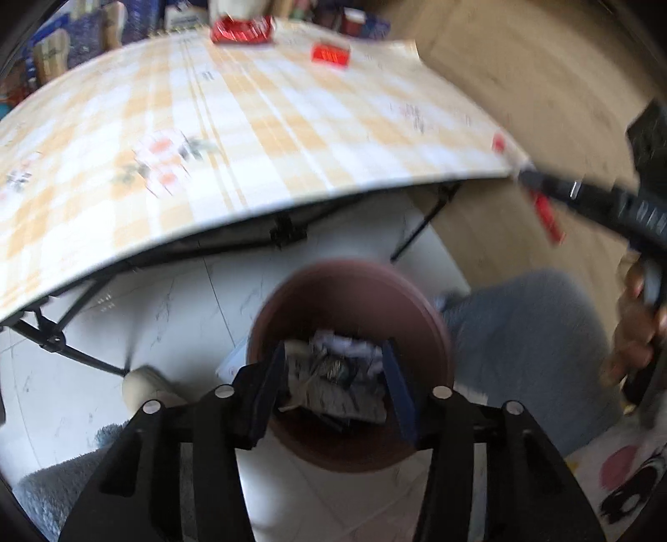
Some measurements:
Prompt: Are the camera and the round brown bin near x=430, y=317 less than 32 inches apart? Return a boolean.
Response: True

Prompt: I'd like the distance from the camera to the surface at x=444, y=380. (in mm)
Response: 300 millimetres.

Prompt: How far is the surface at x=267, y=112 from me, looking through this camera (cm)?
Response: About 17.9 centimetres from the camera.

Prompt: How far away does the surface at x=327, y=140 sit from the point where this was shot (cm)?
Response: Depth: 18.1 centimetres.

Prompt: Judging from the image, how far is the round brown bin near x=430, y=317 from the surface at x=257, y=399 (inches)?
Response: Best guess: 12.2 inches.

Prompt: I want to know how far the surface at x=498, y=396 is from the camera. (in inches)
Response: Somewhere near 9.9 inches.

